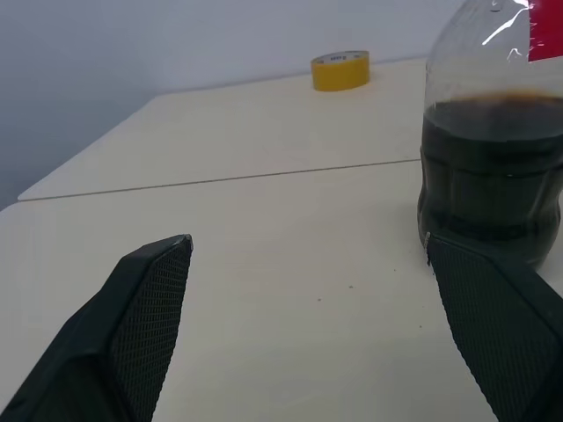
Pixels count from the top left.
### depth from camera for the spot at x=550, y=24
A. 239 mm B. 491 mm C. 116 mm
C

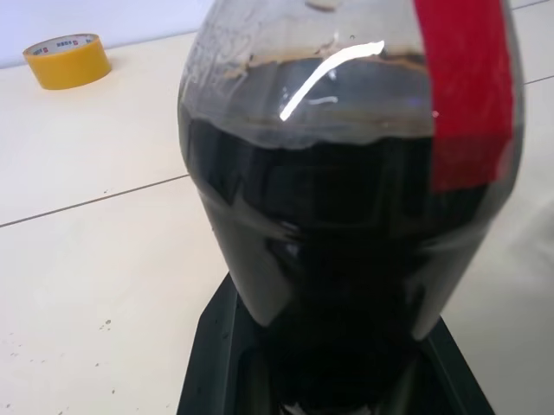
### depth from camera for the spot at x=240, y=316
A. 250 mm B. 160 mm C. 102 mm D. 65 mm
D

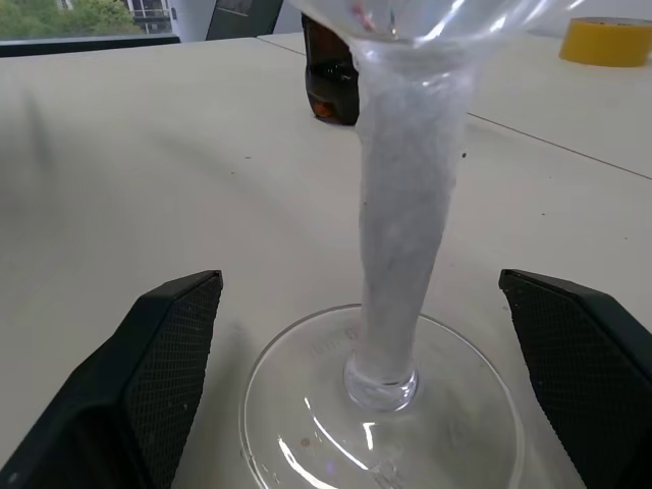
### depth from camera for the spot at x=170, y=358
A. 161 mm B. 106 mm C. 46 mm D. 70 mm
D

